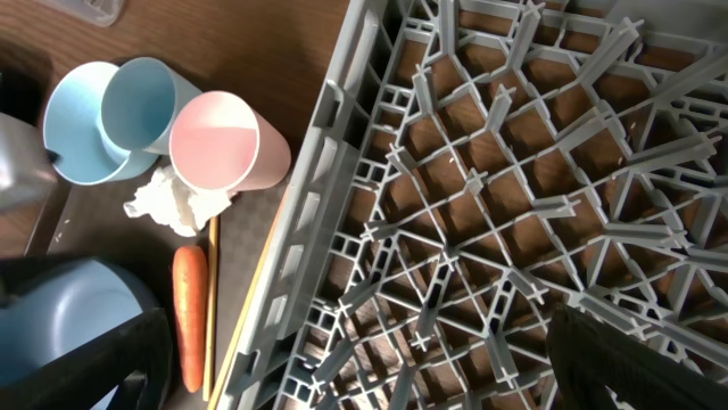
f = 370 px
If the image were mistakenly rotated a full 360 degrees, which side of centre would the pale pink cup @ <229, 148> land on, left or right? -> left
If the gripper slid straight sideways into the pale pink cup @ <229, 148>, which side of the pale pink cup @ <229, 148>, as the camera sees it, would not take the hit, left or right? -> left
